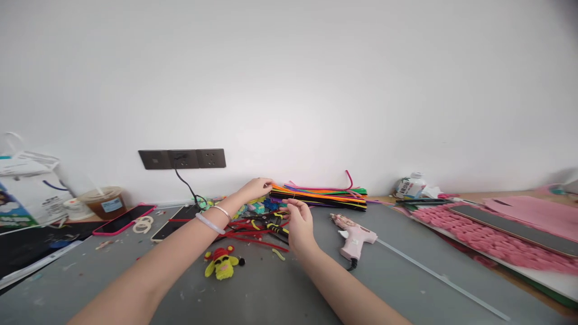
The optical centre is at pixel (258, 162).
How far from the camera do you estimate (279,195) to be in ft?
1.385

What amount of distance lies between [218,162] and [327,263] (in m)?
0.398

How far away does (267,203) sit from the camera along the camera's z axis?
0.456m

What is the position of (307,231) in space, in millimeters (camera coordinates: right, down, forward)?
(92, 171, 264)

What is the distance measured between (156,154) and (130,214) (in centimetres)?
33.0

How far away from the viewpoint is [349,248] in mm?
293

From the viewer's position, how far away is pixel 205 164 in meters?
0.461

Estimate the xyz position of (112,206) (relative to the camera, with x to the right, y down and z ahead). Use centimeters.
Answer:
(-46.1, 18.3, 44.4)

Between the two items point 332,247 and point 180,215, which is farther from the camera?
point 180,215

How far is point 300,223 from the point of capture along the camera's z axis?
0.272 m

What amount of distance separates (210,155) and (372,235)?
0.502 meters

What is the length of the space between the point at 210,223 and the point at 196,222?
0.024 metres

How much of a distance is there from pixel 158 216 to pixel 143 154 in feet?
0.883

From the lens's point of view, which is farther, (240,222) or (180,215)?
(180,215)

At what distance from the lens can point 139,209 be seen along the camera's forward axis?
52.6cm

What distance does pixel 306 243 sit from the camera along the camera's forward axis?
0.244 m

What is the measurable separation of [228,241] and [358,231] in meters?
0.314

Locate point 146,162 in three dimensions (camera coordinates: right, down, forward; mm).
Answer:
(-351, -4, 442)

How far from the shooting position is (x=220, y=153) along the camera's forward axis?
0.444 metres

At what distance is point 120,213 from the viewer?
0.493 metres
